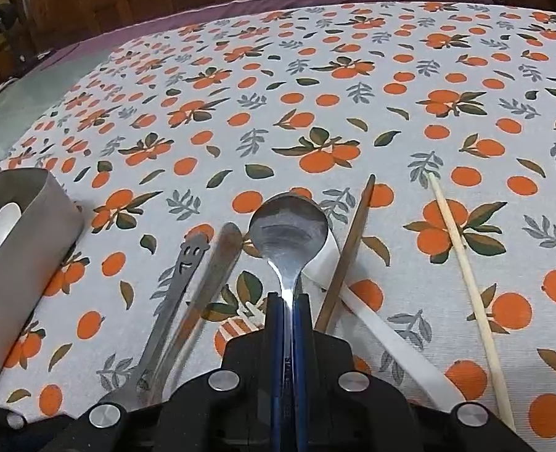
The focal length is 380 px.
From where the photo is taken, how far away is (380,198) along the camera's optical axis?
0.761ft

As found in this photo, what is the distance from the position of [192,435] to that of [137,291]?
18.1 centimetres

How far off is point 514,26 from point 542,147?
0.27 metres

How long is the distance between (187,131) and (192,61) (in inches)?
7.38

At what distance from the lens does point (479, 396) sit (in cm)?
13.9

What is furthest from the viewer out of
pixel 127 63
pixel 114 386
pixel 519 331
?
pixel 127 63

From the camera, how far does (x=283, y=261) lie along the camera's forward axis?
131mm

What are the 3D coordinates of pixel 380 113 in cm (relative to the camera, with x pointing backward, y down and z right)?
(-29.2, -9.1, 8.3)

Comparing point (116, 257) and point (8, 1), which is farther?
point (8, 1)

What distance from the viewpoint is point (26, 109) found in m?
0.60

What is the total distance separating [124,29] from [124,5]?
6.02 inches

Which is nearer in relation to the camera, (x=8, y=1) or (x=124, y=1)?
(x=124, y=1)

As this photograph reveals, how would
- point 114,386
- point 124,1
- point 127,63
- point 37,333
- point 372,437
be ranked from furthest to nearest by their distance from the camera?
1. point 124,1
2. point 127,63
3. point 37,333
4. point 114,386
5. point 372,437

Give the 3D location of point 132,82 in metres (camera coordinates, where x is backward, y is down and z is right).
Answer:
(-0.489, -0.203, -0.210)

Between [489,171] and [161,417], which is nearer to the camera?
[161,417]

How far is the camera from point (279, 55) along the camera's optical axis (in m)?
0.42

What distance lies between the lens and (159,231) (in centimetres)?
26.1

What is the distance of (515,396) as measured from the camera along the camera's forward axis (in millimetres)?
133

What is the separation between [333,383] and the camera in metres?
0.08

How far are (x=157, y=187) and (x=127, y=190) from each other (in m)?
0.03

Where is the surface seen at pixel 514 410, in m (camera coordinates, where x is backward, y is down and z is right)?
(-0.129, 0.083, 0.103)

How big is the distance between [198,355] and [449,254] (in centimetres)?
14.5

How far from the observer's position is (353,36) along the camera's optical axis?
414 millimetres
